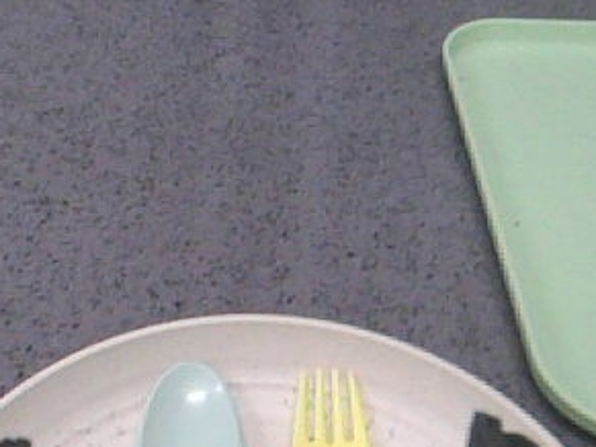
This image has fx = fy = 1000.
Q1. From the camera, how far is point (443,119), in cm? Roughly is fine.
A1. It's roughly 47 cm from the lens.

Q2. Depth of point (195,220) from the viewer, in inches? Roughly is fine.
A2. About 16 in.

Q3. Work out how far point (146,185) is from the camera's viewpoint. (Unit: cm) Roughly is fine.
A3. I'd say 42 cm.

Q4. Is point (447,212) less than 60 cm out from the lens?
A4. yes

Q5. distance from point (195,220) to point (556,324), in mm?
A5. Looks like 144 mm.

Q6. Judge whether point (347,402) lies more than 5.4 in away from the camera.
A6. yes

